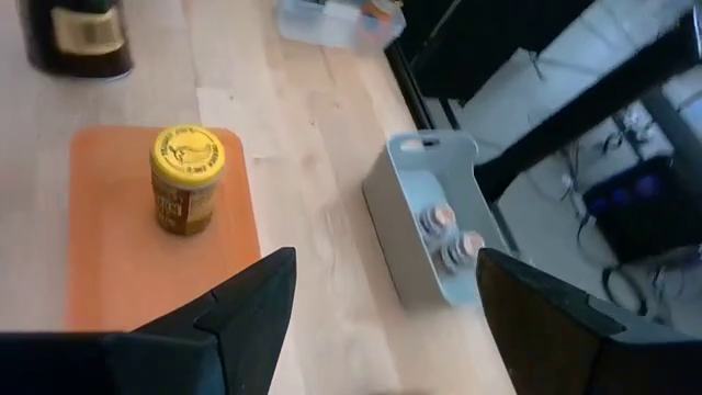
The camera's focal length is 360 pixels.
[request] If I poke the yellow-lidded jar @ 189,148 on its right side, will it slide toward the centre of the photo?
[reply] No.
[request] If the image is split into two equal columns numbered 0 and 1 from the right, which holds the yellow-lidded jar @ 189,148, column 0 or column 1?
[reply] Column 1.
